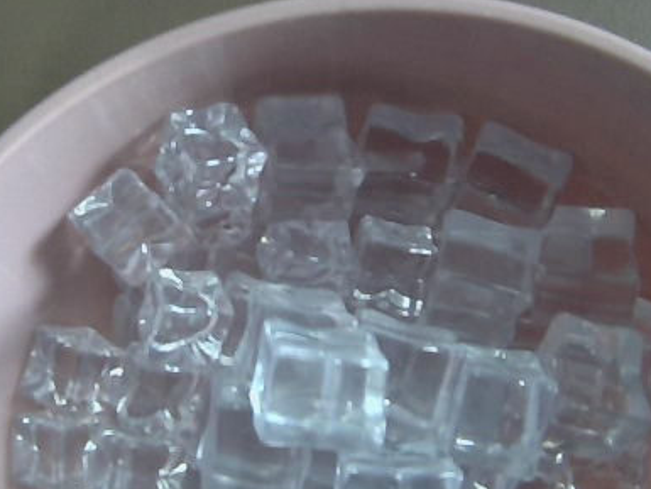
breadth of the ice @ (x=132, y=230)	23 millimetres.
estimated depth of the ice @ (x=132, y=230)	181 millimetres.
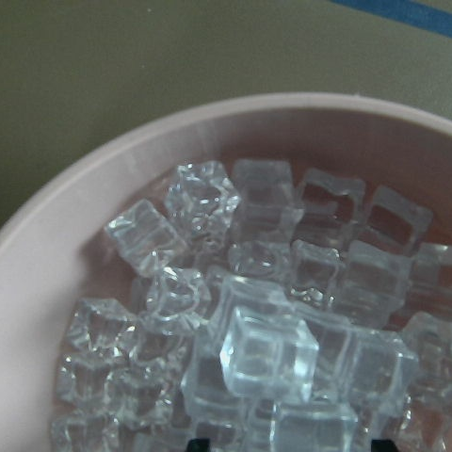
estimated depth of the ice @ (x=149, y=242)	152 millimetres.
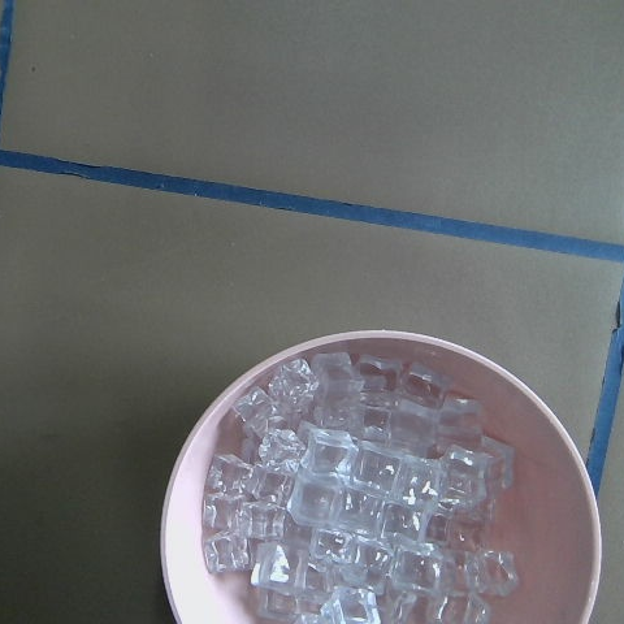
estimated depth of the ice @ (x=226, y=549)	331 millimetres.
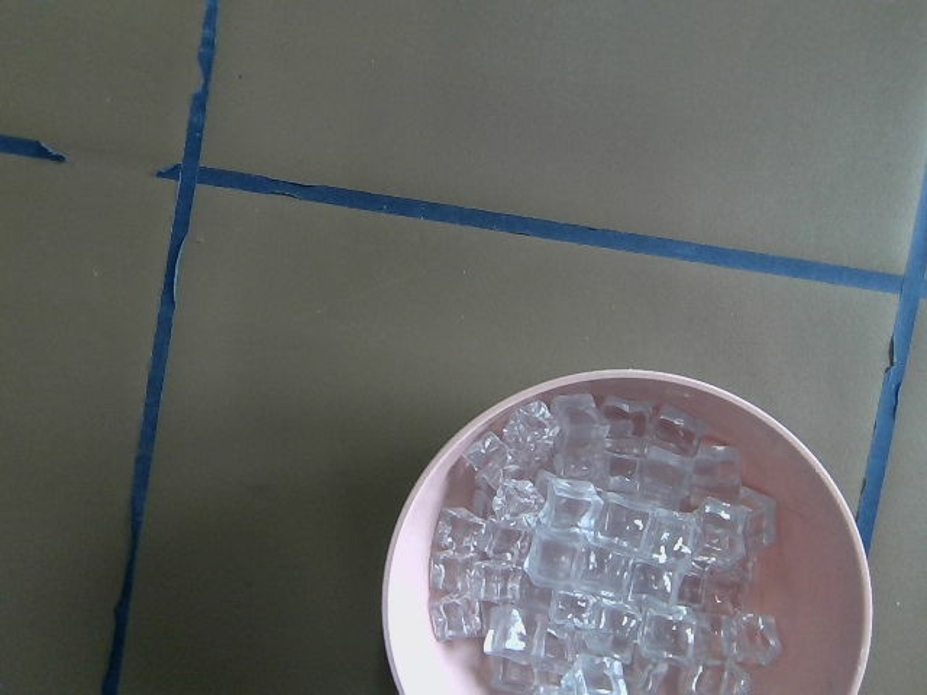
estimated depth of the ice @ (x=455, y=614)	330 millimetres.
